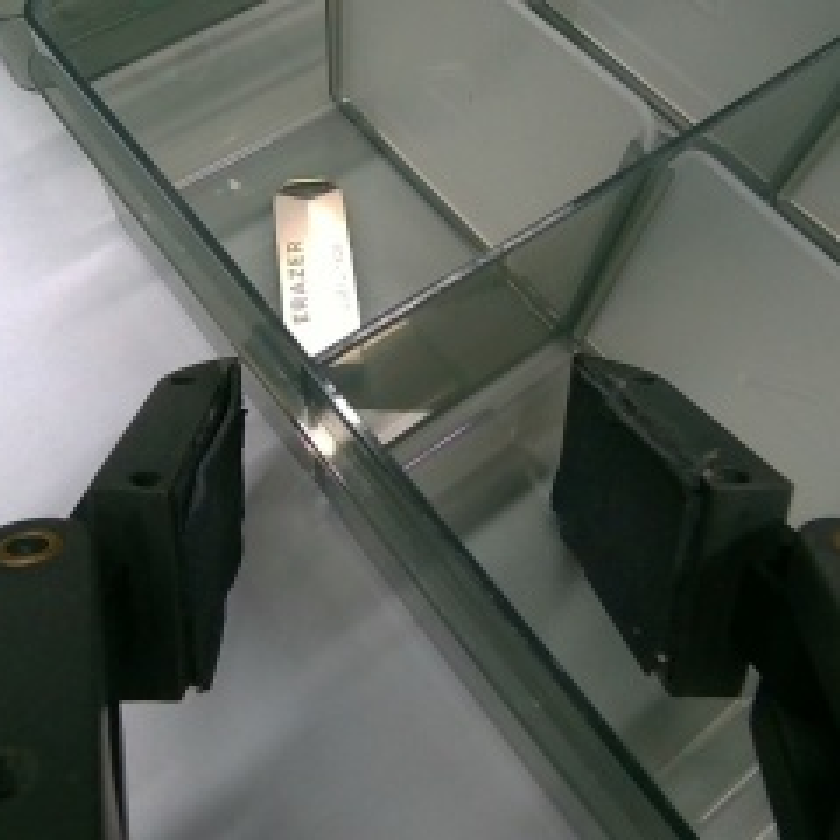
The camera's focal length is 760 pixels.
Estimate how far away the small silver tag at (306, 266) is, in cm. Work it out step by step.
True span ≈ 1.1 cm
Edges: (281, 269), (351, 263)
Span in the image = √((351 - 281)² + (269 - 263)²) = 70 px
Distance = focal length · true span / span in the image = 760 · 1.1 / 70 = 11.9 cm
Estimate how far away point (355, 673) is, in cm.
10.1
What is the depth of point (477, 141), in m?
0.113
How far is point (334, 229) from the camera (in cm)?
12.3
